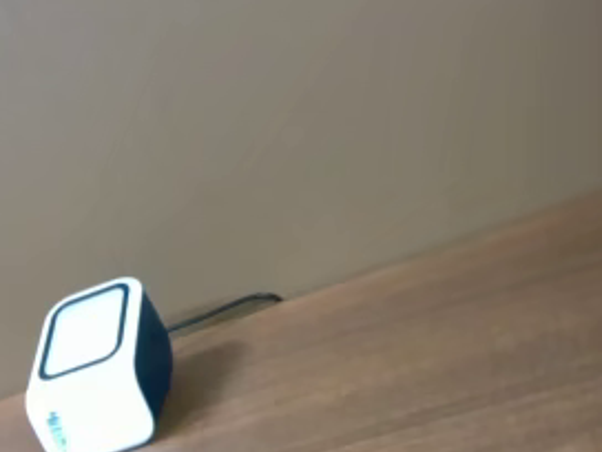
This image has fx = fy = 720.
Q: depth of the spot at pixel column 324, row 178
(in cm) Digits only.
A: 60.0
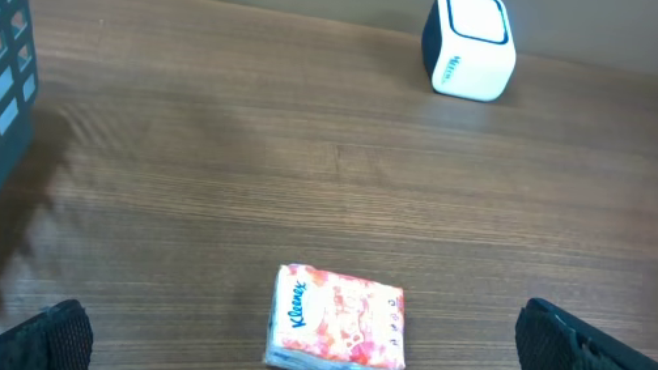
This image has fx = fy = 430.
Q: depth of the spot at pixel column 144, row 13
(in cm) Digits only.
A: 48.3
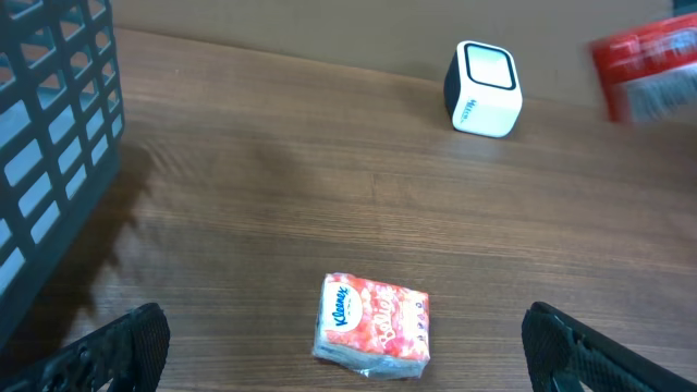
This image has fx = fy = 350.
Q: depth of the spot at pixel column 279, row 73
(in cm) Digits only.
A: 51.6
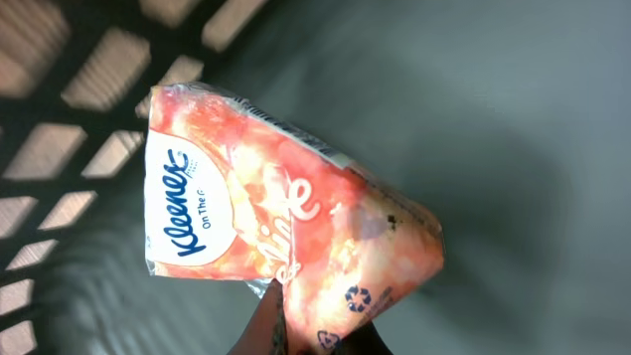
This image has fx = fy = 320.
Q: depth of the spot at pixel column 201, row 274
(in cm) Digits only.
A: 9.3
